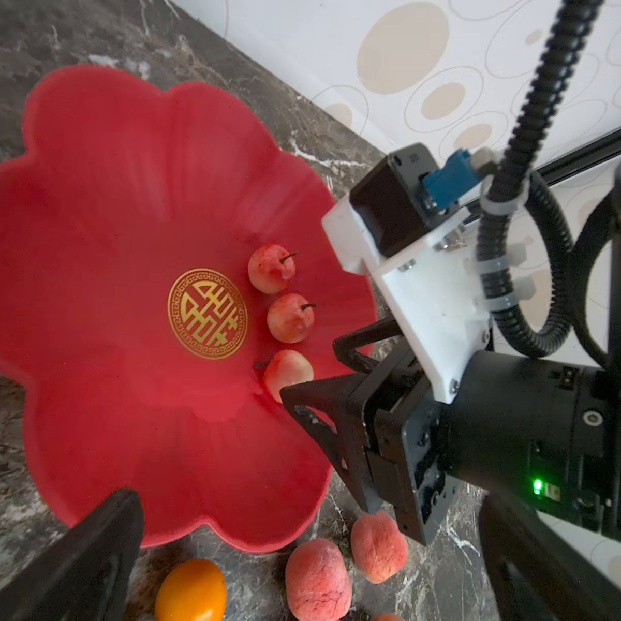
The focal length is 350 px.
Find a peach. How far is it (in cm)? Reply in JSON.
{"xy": [319, 583], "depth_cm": 20.7}
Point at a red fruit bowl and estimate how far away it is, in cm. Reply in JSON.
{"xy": [94, 242], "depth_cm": 19.0}
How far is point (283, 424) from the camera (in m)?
0.23
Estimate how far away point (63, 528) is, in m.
0.16
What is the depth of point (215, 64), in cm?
31.0
